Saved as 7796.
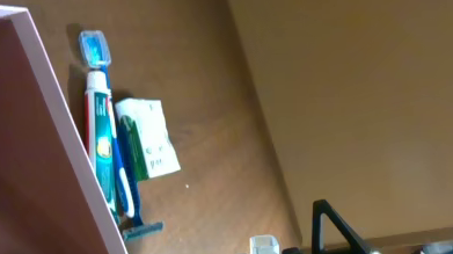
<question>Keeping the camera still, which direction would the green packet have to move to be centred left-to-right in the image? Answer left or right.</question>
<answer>right</answer>
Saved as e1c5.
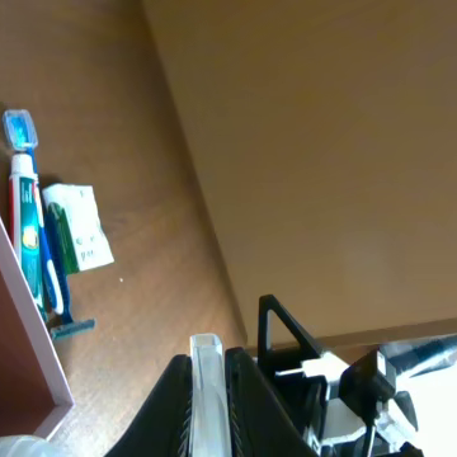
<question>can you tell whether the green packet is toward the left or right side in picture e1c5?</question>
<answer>left</answer>
